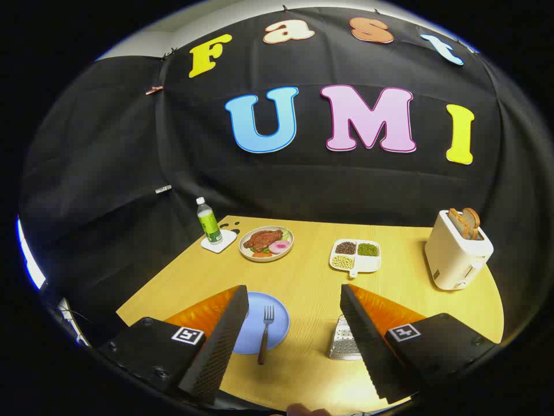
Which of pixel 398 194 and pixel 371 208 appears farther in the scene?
pixel 371 208

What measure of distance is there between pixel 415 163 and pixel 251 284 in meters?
0.761

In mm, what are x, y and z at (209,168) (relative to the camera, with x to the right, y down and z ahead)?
(-357, -238, 929)

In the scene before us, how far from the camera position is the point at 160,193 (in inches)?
37.34

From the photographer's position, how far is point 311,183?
780 mm

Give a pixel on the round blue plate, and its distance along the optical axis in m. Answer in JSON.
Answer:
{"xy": [280, 313], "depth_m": 0.371}

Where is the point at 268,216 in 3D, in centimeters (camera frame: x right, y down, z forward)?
(-4.5, 5.1, 94.5)

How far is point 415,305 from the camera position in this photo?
29.7 centimetres

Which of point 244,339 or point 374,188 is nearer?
point 244,339

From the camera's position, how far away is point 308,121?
65.5cm

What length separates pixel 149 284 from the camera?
508mm

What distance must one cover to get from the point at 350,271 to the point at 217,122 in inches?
34.81

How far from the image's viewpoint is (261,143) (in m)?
0.767

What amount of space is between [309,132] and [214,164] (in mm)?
503

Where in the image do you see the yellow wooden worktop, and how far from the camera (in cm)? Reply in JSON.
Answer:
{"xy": [308, 277], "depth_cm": 48.9}

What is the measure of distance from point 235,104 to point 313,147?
1.371 ft

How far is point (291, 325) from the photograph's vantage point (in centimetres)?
34.2

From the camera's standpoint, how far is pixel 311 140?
68.9 centimetres

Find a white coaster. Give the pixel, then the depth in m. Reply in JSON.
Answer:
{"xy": [228, 239], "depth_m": 0.741}

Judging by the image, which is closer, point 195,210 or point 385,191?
point 385,191

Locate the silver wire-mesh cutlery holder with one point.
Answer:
[343,344]
